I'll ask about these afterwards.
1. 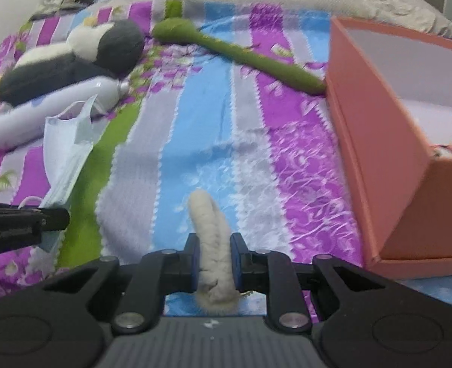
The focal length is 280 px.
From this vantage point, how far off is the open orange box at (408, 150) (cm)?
The open orange box at (408, 150) sits about 13.3 cm away.
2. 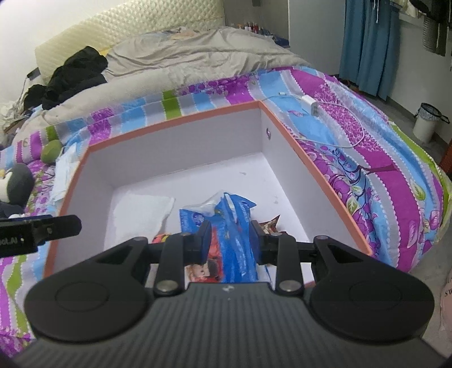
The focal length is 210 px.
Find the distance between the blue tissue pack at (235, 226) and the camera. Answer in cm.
It's about 23.9 cm away.
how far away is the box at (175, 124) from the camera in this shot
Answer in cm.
About 34.8 cm from the camera.
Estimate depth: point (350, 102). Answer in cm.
Approximately 47.6 cm.
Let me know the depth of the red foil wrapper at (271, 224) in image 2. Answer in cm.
I'd estimate 28.3 cm.
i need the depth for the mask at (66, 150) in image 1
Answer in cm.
It's roughly 24.8 cm from the lens.
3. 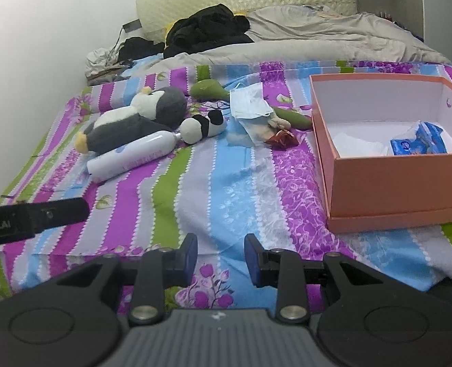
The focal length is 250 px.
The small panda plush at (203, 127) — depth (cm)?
I'd say 56.0 cm.
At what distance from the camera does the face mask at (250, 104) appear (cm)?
I'd say 61.1 cm.
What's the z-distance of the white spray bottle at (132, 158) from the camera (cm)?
54.3 cm, roughly.
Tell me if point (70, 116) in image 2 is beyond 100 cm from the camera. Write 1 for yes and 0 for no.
0
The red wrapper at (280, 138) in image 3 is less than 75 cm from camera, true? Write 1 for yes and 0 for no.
1
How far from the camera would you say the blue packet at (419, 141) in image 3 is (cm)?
It's about 33.2 cm away.
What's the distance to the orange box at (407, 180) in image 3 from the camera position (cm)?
24.0 cm from the camera.
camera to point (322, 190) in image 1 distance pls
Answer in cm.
Point (322, 190) in image 1 sits about 23.0 cm away.
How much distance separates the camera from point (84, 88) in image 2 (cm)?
Approximately 76.3 cm.
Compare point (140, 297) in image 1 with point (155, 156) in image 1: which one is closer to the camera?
Point (140, 297) in image 1 is closer to the camera.
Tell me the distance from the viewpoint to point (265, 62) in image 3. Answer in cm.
Point (265, 62) in image 3 sits about 76.6 cm away.
